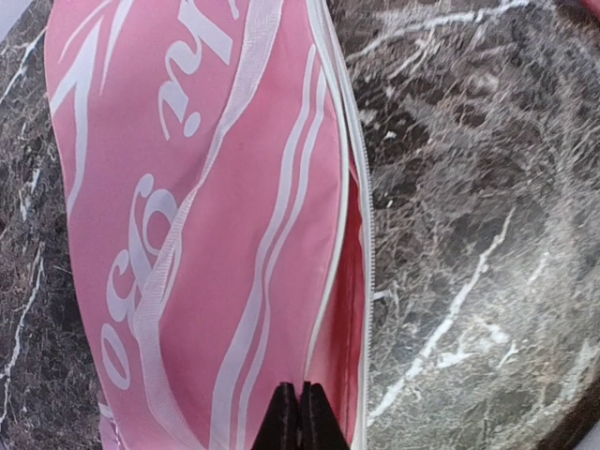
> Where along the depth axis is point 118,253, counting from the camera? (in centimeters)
Roughly 14.5 cm.
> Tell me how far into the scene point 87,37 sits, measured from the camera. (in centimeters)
That's 15.1 cm.
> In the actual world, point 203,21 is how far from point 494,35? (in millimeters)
roughly 171 mm
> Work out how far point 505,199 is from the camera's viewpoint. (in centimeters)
Close to 14.5 cm.
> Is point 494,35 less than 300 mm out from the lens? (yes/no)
yes
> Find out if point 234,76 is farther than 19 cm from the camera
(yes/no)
no
